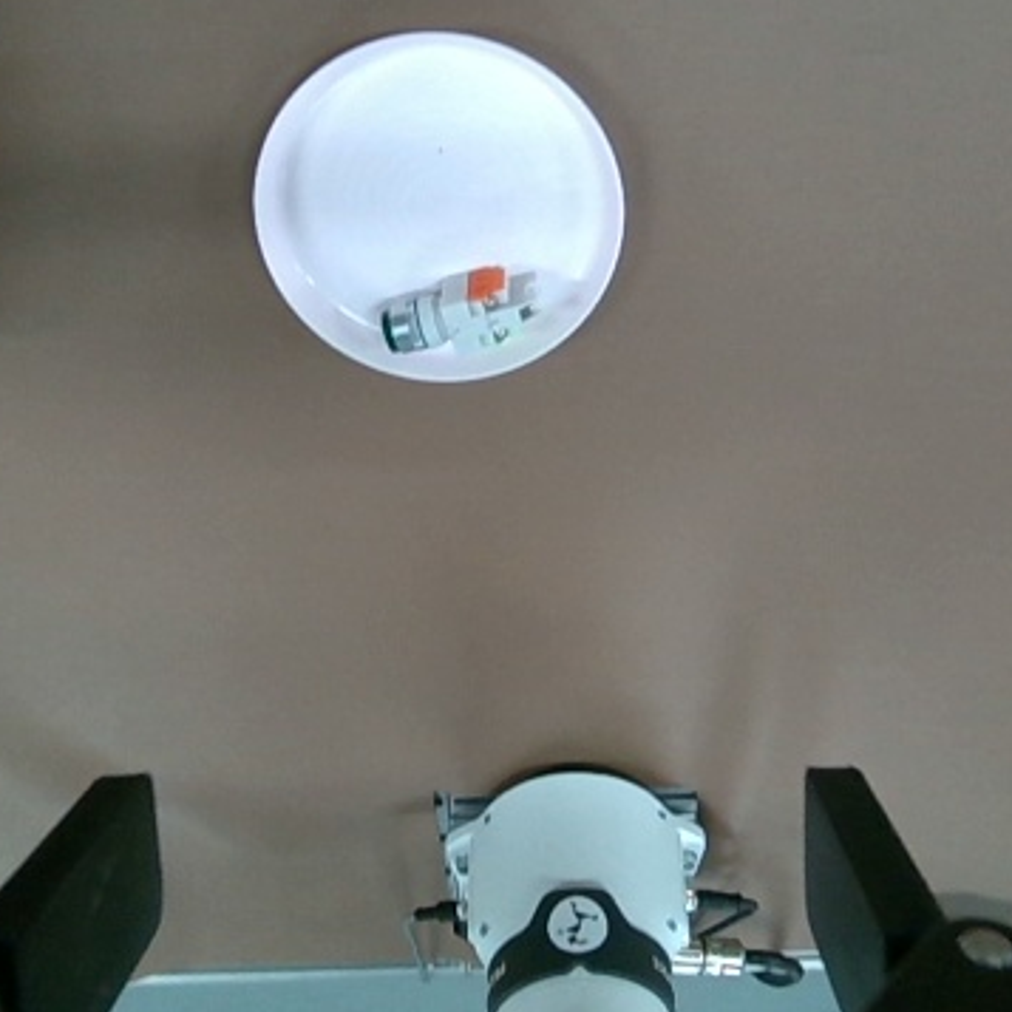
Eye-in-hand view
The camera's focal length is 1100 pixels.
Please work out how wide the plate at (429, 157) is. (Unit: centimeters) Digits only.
18.3
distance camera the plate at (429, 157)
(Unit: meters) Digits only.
0.549
